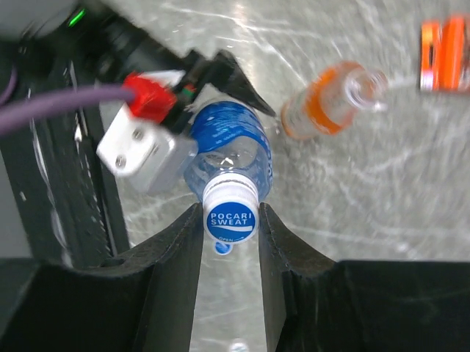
### To make the orange bottle @ 346,89 as far from the camera as the blue-and-white cap @ 230,203, which way would the orange bottle @ 346,89 need to move, away from the camera or toward the camera?
toward the camera

### In image coordinates where y increases downward, which object has the smaller y value: the blue-and-white cap @ 230,203 or the orange bottle @ 346,89?
the orange bottle

### Suppose the orange bottle @ 346,89 were placed in the blue-labelled bottle @ 229,175's spot. Would it appear smaller in the camera image than it does now?
no

### Asked to hand over the right-hand one of the two as seen in the picture, which would you give, the blue-labelled bottle @ 229,175 or the orange bottle @ 346,89?
the orange bottle

### If a robot told to pick up whichever of the blue-and-white cap @ 230,203 or the orange bottle @ 346,89 is on the right grabbed the wrong one, which did it grab?
the blue-and-white cap

